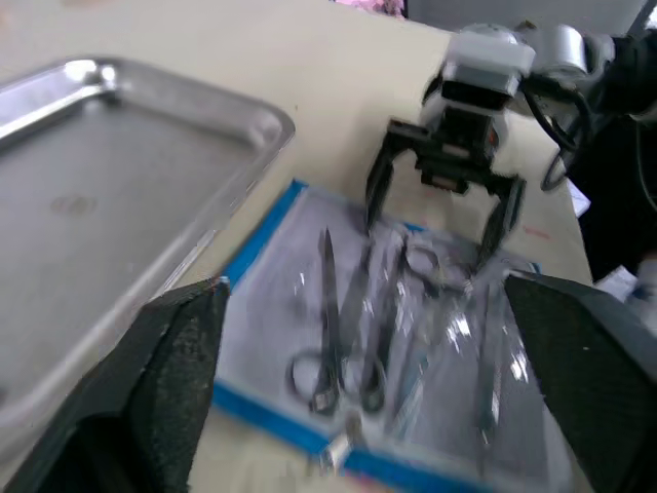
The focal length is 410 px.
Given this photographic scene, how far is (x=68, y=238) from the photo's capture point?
0.233m

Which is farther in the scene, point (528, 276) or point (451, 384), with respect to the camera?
point (451, 384)

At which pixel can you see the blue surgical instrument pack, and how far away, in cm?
(258, 395), 17.9 cm

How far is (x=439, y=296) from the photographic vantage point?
23.5cm

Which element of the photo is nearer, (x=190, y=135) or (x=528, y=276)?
(x=528, y=276)

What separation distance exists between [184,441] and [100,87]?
0.377 meters

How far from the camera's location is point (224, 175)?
290 millimetres

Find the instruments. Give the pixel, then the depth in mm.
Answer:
(380, 329), 212 mm

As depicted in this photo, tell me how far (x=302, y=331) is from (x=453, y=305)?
90mm

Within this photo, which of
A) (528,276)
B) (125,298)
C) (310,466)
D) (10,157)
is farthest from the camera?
(10,157)

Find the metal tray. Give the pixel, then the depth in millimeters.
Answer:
(92, 206), 254 millimeters

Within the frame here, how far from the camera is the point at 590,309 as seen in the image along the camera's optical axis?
70mm

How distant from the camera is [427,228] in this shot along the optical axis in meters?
0.279

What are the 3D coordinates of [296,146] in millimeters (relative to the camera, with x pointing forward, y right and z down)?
(327, -27, -81)

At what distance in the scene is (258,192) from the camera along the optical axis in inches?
11.06

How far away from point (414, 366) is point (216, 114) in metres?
0.263

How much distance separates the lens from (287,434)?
170mm

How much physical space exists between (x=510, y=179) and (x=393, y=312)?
0.123m

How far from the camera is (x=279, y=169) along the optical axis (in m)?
0.302

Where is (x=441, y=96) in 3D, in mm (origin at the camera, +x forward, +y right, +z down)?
(265, 74, -100)
